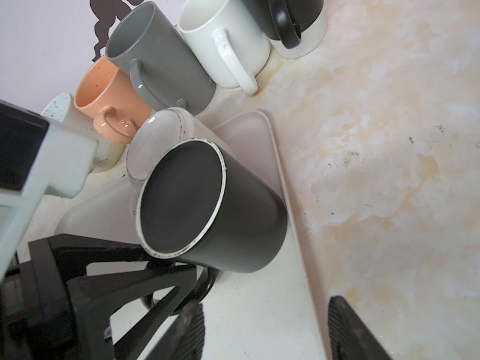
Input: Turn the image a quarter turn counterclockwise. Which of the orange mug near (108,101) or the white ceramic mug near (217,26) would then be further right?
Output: the orange mug
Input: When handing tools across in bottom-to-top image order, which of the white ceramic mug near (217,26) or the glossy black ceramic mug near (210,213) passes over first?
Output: the glossy black ceramic mug
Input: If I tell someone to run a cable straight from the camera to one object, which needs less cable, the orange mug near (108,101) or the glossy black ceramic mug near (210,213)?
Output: the glossy black ceramic mug
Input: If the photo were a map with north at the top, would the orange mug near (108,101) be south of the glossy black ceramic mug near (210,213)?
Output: no
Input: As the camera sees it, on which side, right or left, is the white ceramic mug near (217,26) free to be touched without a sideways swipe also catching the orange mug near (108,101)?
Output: right
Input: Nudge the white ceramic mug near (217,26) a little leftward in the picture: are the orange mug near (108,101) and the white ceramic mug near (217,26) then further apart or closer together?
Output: closer together
